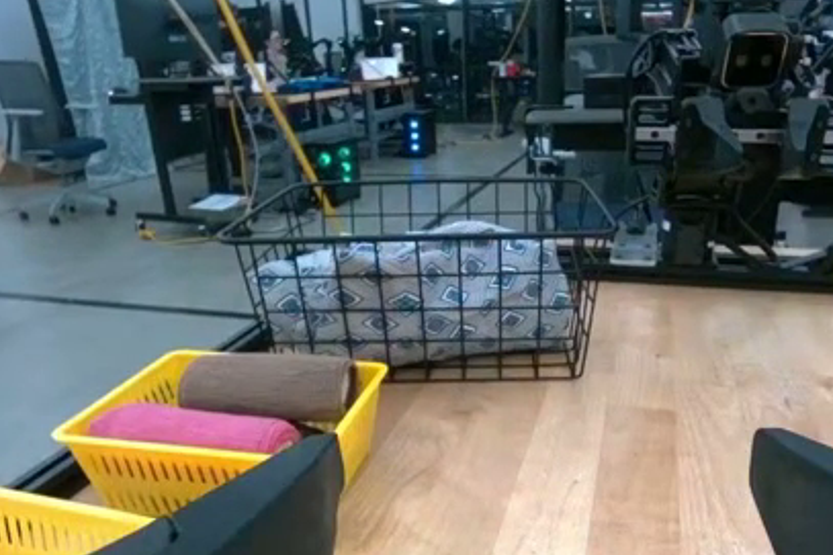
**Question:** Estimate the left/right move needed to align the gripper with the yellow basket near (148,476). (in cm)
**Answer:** 18.3 cm to the left

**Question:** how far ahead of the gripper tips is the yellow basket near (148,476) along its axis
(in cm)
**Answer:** approx. 19.2 cm

